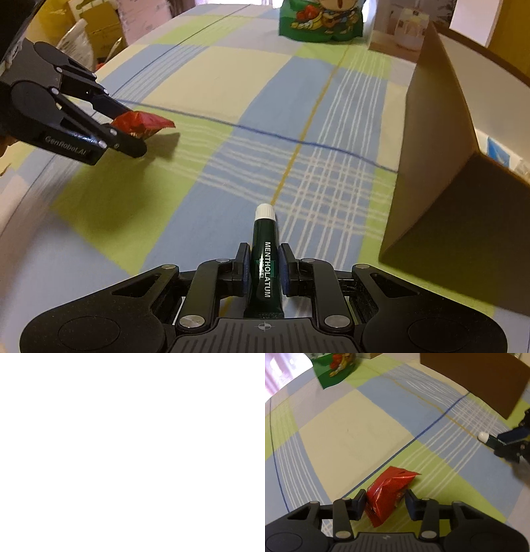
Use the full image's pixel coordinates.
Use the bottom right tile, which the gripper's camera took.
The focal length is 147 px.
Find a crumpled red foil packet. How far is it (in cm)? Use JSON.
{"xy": [387, 495], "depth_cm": 13.3}
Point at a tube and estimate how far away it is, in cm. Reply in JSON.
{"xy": [489, 438], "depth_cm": 17.1}
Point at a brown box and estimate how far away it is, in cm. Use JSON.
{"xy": [477, 377], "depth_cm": 19.9}
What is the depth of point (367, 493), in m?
0.137
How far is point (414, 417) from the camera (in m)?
0.220
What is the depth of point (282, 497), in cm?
18.3
